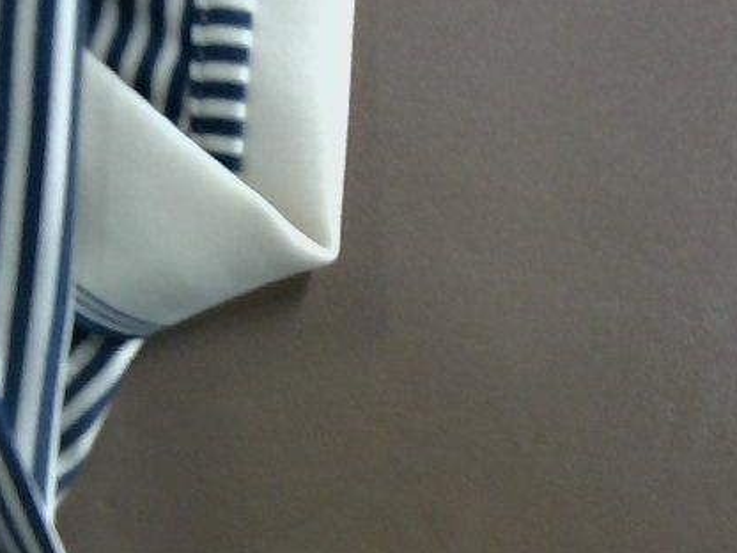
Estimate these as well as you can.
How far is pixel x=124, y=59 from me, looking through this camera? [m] 0.160 m.
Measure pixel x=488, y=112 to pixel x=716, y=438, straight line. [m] 0.093 m.
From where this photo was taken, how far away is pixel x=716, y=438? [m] 0.186 m.
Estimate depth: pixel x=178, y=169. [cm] 15.2 cm.
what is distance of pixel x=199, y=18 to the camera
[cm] 15.9 cm.
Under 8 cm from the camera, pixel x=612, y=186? No.
